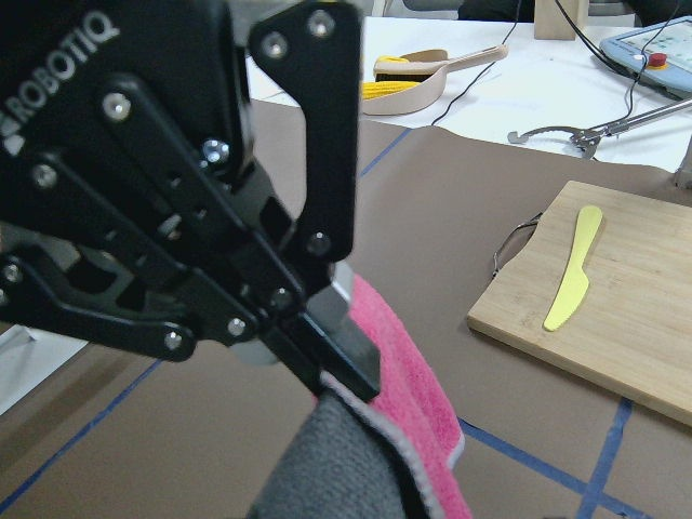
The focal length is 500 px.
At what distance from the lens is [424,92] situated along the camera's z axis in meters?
1.021

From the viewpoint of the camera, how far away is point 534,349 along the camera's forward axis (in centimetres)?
43.4

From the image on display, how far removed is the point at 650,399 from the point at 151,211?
394 millimetres

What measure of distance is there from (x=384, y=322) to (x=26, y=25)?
16.1 cm

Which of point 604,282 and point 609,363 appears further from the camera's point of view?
point 604,282

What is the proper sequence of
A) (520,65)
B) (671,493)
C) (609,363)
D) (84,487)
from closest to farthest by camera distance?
(671,493) < (609,363) < (84,487) < (520,65)

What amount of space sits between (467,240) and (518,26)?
3.056 ft

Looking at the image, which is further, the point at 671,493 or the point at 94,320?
the point at 671,493

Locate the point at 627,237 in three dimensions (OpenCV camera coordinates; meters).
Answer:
(0.280, -0.021, 0.499)

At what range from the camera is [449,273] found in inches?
21.00

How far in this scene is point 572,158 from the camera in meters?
0.640

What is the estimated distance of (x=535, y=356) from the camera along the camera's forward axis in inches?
17.19

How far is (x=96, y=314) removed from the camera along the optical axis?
0.148 meters

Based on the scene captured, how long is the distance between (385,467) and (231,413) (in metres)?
0.336

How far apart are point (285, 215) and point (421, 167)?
0.565 meters

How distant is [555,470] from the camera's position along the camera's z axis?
36.6cm

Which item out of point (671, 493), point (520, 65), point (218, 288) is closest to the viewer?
point (218, 288)

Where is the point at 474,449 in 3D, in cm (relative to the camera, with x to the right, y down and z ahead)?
(9.9, 14.9, 39.0)

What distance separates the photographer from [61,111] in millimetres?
119

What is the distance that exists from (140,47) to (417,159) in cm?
62.1

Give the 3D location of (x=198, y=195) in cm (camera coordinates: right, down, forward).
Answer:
(-3.8, -1.6, 12.6)

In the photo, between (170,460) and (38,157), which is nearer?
(38,157)

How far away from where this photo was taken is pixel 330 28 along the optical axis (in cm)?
11.1
